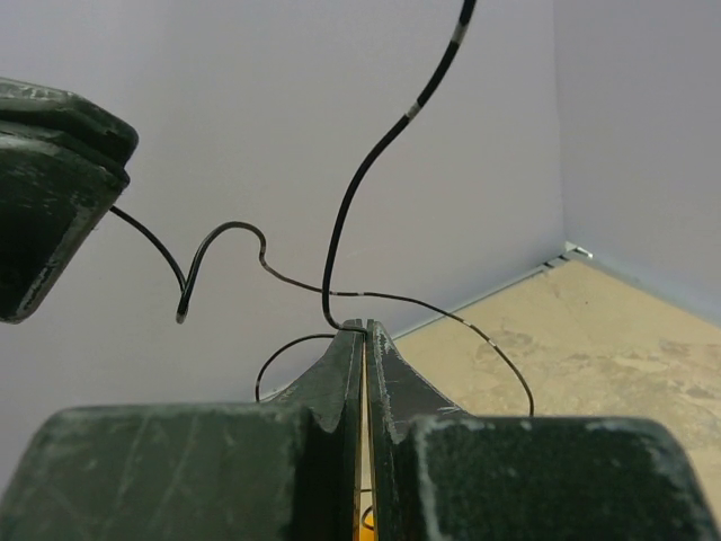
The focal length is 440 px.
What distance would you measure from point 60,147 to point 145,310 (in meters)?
0.536

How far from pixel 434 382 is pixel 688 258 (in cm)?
34.4

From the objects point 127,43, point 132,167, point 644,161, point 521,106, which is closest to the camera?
point 127,43

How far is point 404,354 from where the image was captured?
23.46 inches

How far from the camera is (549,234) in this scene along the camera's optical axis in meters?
0.729

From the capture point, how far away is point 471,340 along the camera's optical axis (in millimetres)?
582

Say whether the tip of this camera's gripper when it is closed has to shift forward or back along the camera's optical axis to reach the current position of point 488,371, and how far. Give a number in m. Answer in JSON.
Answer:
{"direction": "forward", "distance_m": 0.376}

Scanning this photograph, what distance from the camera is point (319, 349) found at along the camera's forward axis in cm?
65.9

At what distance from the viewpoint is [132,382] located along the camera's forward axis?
0.583 m

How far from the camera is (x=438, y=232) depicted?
65.3 centimetres

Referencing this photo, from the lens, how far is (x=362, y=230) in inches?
24.05

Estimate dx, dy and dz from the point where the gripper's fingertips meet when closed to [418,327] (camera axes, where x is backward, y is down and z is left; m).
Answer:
(-0.495, 0.055, -0.073)

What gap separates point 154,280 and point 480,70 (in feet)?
1.629

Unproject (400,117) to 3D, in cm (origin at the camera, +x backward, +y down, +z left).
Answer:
(-54.6, -19.7, -3.8)

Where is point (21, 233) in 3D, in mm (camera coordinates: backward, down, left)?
(-95, -9, 75)

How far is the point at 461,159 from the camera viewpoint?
62.1 centimetres

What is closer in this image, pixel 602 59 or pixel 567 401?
pixel 567 401

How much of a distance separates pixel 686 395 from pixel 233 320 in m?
0.524

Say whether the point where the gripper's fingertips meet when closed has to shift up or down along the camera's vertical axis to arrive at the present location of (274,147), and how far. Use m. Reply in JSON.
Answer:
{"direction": "up", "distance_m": 0.174}

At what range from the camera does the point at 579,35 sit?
0.561 meters

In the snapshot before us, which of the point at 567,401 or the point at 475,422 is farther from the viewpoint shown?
the point at 567,401

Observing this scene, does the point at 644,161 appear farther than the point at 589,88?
No

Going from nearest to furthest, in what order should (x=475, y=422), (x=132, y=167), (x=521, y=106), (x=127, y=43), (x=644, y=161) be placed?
1. (x=475, y=422)
2. (x=127, y=43)
3. (x=132, y=167)
4. (x=644, y=161)
5. (x=521, y=106)

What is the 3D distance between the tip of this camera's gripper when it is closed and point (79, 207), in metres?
0.091

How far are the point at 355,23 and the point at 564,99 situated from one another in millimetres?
319

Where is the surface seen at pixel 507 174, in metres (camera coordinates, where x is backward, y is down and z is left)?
(-0.656, -0.153, -0.205)

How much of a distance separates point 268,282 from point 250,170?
148mm
